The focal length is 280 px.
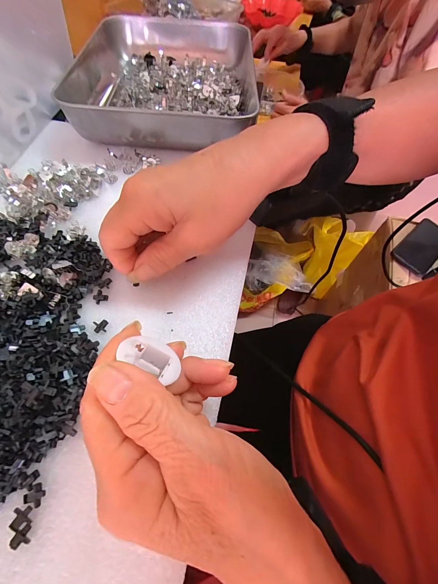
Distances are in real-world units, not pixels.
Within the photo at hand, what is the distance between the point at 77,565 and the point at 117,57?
20.71 inches

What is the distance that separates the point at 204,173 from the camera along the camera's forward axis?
16.0 cm

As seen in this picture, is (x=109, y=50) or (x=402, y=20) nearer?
(x=109, y=50)

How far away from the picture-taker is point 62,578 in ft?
0.452

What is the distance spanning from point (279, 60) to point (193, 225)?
42.92 inches

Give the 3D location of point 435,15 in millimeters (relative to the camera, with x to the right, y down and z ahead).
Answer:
(434, -552, 555)

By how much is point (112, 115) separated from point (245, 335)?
35.4 cm

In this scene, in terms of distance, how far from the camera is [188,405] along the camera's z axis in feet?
0.521

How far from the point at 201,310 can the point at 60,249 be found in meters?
0.127

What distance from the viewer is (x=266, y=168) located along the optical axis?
16.4 cm

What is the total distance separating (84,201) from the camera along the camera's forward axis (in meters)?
0.258

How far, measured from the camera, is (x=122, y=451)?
11.1 centimetres

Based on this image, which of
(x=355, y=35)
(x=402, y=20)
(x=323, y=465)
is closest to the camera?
(x=323, y=465)

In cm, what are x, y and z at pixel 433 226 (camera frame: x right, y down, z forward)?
(48.5, -14.9, 62.8)

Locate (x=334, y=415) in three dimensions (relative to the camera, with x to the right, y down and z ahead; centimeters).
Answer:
(10.9, 11.7, 26.3)

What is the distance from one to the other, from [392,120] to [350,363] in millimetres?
206

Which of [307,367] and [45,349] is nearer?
[45,349]

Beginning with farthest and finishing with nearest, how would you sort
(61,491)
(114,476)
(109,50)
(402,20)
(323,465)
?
(402,20) → (109,50) → (323,465) → (61,491) → (114,476)

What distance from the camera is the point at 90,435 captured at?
0.381 feet

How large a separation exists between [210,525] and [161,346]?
0.081 meters

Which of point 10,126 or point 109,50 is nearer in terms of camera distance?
point 10,126

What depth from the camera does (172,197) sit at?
0.516 feet

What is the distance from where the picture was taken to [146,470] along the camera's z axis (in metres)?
0.108
